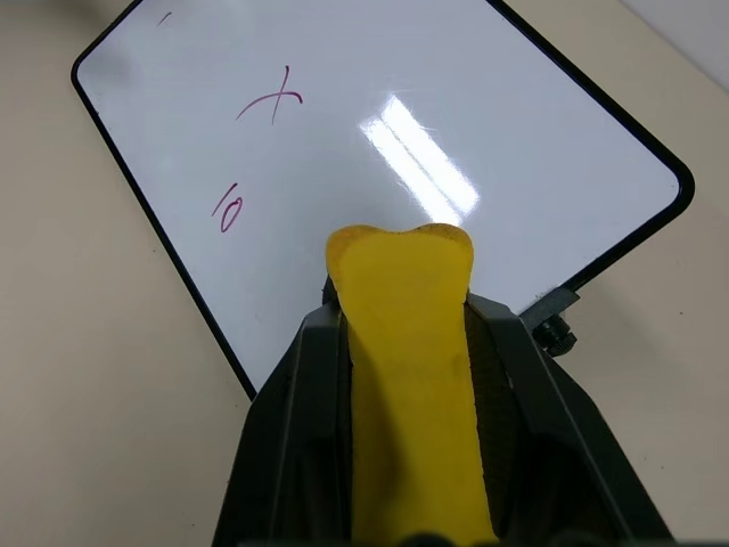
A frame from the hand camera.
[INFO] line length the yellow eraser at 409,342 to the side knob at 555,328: 91 mm
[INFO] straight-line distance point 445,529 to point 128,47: 291 mm
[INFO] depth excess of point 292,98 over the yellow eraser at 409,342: 142 mm
